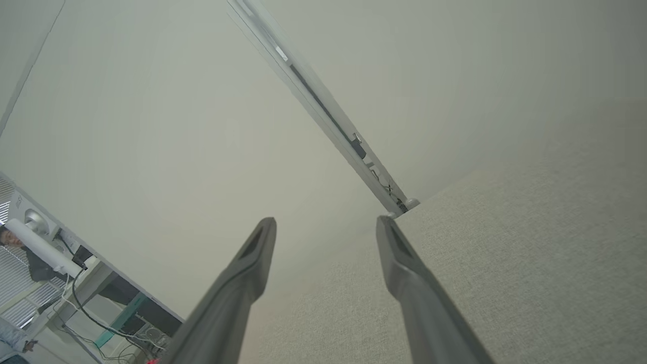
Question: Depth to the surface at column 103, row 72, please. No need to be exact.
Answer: 656 millimetres

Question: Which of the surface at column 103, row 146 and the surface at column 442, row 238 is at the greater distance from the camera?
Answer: The surface at column 103, row 146

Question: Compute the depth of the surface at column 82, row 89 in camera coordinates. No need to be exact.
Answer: 681 millimetres

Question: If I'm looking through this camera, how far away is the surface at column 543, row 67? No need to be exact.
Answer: 556 millimetres

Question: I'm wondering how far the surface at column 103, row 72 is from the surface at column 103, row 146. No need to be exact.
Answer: 220 millimetres

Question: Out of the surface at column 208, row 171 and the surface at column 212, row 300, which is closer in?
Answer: The surface at column 212, row 300

